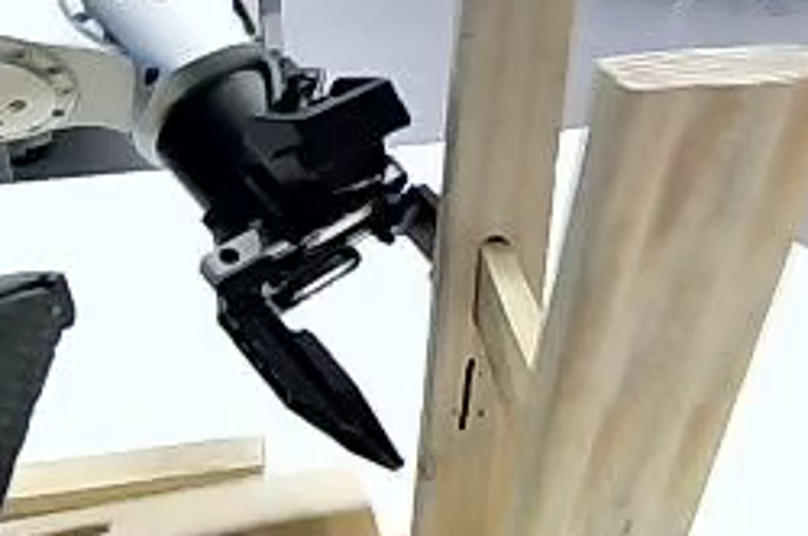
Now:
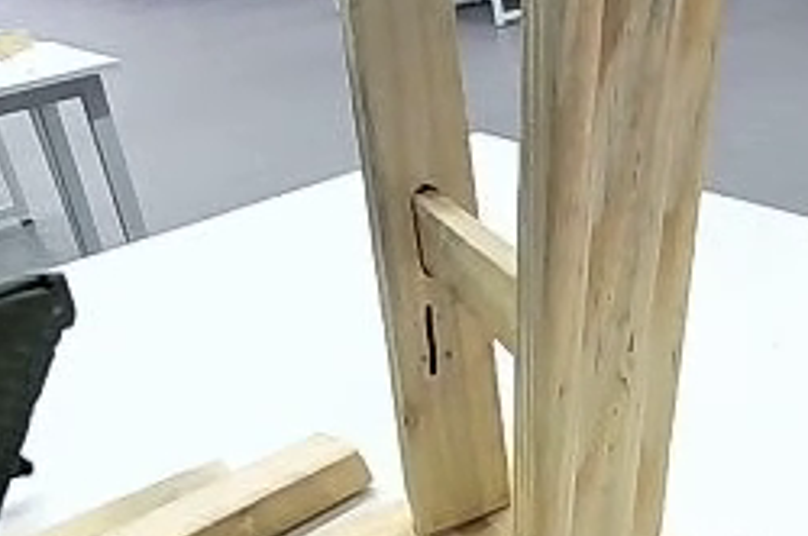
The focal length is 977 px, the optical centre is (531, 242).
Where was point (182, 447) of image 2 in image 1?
[228, 400]
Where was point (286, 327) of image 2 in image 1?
[362, 297]
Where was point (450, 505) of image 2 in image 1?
out of view
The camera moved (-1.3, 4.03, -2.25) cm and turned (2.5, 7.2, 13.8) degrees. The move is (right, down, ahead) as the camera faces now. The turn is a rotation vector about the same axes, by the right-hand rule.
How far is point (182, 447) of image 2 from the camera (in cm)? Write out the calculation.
Same point in image 1: (228, 400)
Lens distortion: small
Corrected for the turn = (228, 400) rotated by (-2.5, -7.2, -13.8) degrees = (140, 539)
Parallax in y = 539 - 447 = 92 px
Pixels from centre = 539 - 242 = 297 px
Depth = (focal length × move down - pixels from centre × move ahead) / parallax = (977 × 4.03 - 297 × (-2.25)) / 92 = (3937.31 - (-668.25)) / 92 = 4605.56 / 92 = 50.1 cm
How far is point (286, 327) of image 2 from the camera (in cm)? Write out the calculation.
Same point in image 1: (362, 297)
Lens distortion: small
Corrected for the turn = (362, 297) rotated by (-2.5, -7.2, -13.8) degrees = (256, 397)
Parallax in y = 397 - 327 = 70 px
Pixels from centre = 397 - 242 = 155 px
Depth = (focal length × move down - pixels from centre × move ahead) / parallax = (977 × 4.03 - 155 × (-2.25)) / 70 = (3937.31 - (-348.75)) / 70 = 4286.06 / 70 = 61.2 cm
